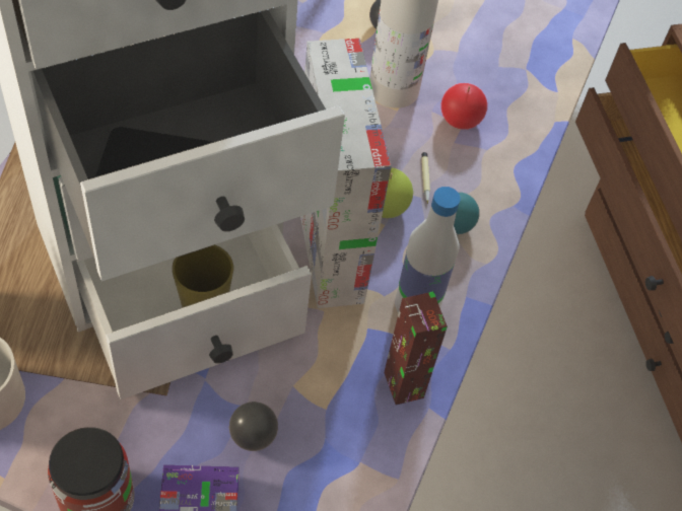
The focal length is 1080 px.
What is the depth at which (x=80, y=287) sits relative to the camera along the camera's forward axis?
1.311 meters

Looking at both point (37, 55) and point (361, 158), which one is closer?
point (37, 55)

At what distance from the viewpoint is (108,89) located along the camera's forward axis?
1064mm

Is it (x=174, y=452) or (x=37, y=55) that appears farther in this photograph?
(x=174, y=452)

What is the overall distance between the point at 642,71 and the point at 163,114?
130.2 centimetres

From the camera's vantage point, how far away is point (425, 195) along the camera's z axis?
1.485 meters

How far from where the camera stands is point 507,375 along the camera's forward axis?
233.0cm

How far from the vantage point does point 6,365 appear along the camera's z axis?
4.203 ft

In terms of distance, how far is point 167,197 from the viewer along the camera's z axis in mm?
943

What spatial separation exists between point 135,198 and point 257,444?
410mm

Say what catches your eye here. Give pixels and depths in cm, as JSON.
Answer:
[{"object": "box", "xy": [359, 176], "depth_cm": 115.6}, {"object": "jar", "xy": [90, 472], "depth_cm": 111.7}, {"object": "ball", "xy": [253, 426], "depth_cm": 122.2}, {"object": "pen", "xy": [425, 175], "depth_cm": 149.9}]

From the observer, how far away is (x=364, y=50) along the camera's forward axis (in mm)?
1635

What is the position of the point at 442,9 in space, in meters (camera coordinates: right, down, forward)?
(0.160, -0.387, 1.698)

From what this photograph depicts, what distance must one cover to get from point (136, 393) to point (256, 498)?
188 millimetres

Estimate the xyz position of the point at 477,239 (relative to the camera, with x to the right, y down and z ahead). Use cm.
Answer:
(18.4, -2.1, 145.7)

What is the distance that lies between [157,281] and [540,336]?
123.9 centimetres

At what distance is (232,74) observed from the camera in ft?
3.691
